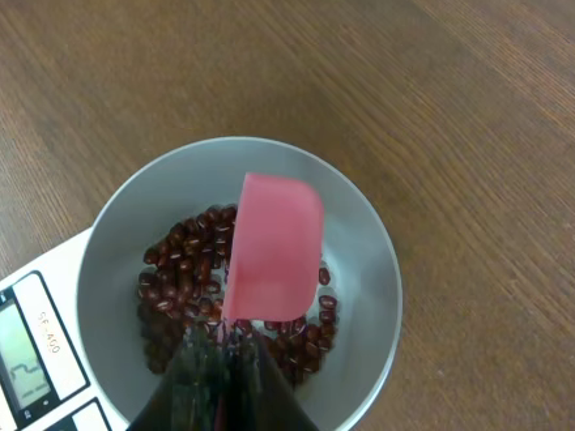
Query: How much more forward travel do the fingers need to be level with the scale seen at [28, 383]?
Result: 3.1 in
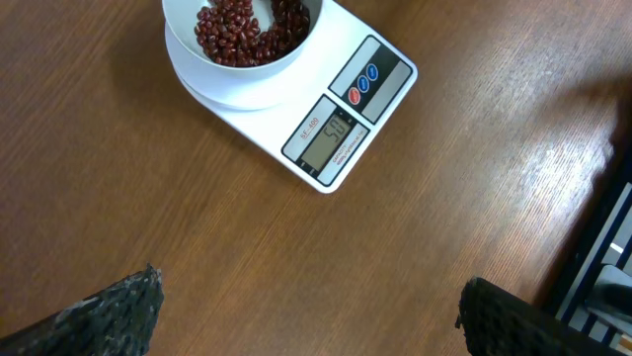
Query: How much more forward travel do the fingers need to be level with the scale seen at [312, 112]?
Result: 8.6 in
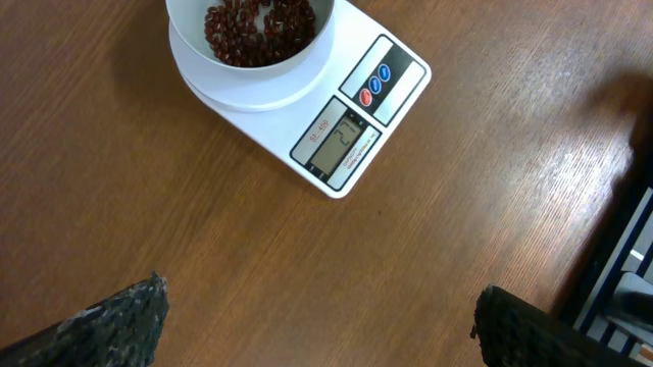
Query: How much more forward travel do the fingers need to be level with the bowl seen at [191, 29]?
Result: 8.3 in
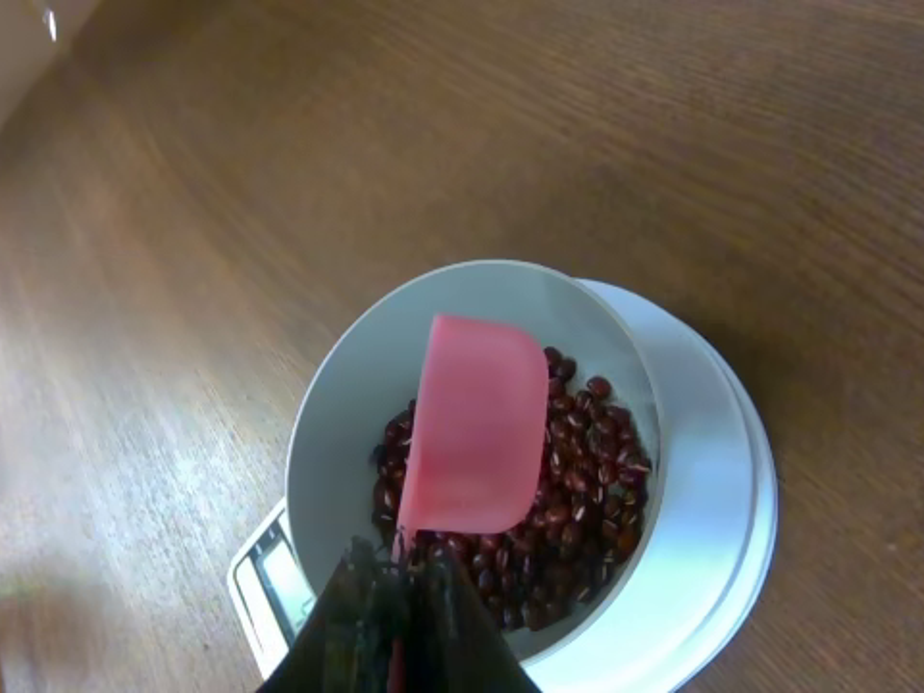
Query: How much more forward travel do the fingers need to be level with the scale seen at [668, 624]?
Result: 2.2 in
